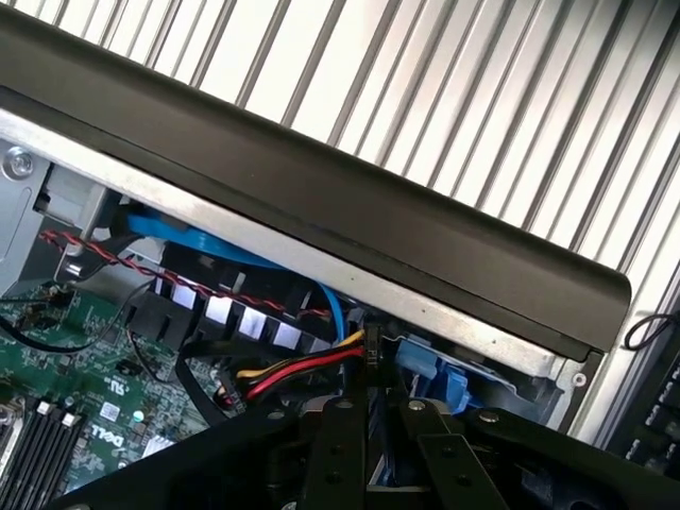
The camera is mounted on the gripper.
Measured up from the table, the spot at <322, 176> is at 177 millimeters.
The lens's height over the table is 330 millimeters.
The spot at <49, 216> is 106 millimeters above the table.
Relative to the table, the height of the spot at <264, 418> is 235 millimeters.
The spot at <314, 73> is 0 millimeters above the table.
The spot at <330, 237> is 177 millimeters above the table.
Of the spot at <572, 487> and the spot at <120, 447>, the spot at <120, 447> is lower.
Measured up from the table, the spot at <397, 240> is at 178 millimeters.
